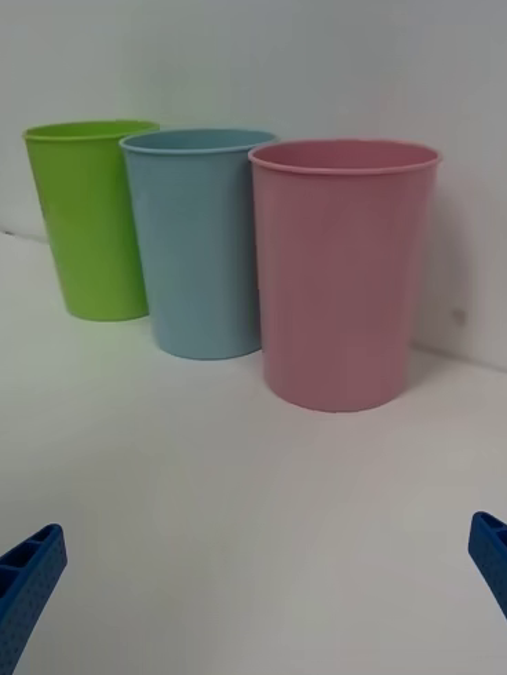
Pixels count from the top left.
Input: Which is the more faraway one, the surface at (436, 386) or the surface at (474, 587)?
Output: The surface at (436, 386)
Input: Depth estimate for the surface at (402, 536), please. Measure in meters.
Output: 0.373 m
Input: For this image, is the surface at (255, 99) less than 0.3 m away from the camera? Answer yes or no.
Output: No
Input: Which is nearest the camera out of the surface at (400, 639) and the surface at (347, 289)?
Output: The surface at (400, 639)
